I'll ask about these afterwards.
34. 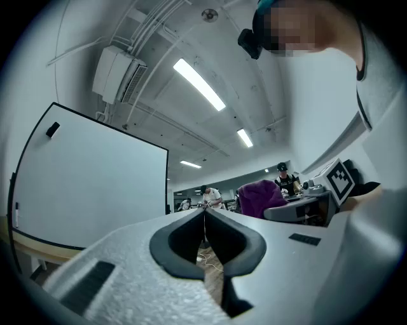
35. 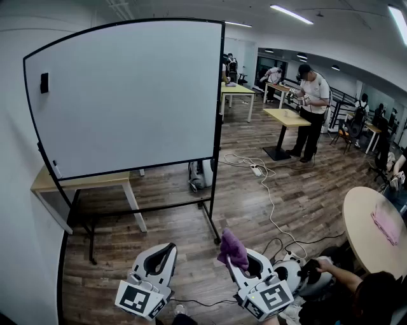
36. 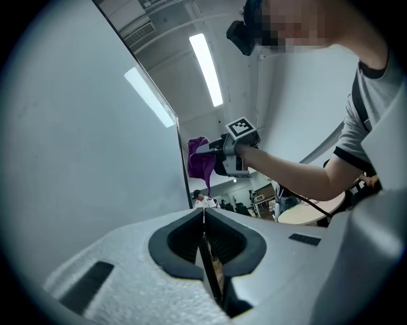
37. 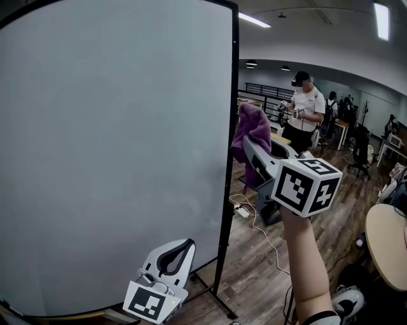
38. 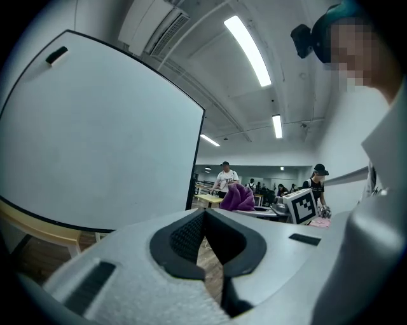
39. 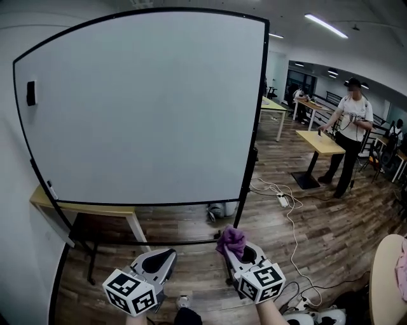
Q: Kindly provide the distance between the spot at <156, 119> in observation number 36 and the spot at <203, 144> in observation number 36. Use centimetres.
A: 17 cm
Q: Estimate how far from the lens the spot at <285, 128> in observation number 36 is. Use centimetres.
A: 195 cm
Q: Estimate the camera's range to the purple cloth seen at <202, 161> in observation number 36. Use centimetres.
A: 30 cm
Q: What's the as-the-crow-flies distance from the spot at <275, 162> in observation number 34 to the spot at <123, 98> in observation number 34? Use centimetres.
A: 521 cm
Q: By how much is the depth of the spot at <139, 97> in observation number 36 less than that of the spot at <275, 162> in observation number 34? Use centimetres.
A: 330 cm
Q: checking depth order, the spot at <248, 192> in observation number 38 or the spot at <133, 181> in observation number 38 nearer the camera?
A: the spot at <248, 192> in observation number 38
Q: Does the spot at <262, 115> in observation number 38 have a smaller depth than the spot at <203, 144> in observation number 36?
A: no
